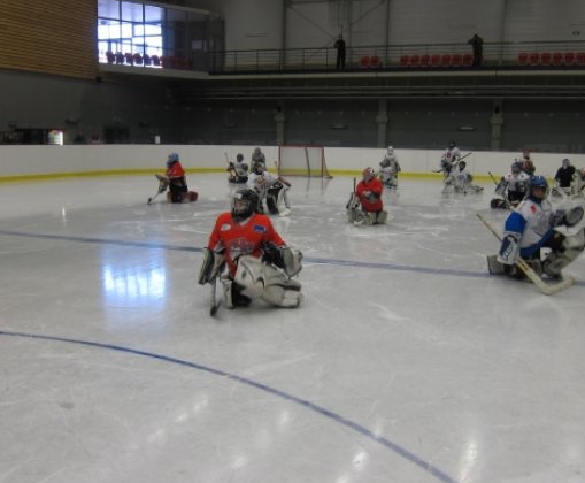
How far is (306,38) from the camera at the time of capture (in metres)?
29.5

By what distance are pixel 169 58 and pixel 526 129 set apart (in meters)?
14.8

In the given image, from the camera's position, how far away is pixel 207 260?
18.6 feet

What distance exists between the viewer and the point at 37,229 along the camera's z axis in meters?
10.3

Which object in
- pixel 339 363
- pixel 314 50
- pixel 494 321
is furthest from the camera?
pixel 314 50

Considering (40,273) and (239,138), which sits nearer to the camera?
(40,273)

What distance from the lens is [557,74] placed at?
24.1 m

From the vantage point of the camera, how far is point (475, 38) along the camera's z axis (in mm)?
25204

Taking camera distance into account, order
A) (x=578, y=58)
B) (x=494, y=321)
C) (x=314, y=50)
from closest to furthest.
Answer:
(x=494, y=321) < (x=578, y=58) < (x=314, y=50)

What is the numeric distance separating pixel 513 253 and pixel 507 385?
9.89ft

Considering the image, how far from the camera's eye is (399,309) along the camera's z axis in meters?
5.84

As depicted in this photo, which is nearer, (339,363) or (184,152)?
(339,363)

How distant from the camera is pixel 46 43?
23.8 meters

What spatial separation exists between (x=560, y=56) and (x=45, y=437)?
25375mm

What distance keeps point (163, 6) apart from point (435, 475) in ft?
92.9

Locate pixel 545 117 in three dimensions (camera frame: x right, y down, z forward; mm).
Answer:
(9720, -4747, 25982)

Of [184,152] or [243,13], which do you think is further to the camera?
[243,13]

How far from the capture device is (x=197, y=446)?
3.24 metres

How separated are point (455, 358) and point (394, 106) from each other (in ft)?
80.1

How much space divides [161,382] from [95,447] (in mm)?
874

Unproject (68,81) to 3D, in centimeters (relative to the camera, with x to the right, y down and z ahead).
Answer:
(-814, -582, 2486)

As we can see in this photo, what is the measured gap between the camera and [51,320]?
17.8ft

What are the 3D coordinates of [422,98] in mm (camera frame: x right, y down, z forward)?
(5213, -5738, 27208)
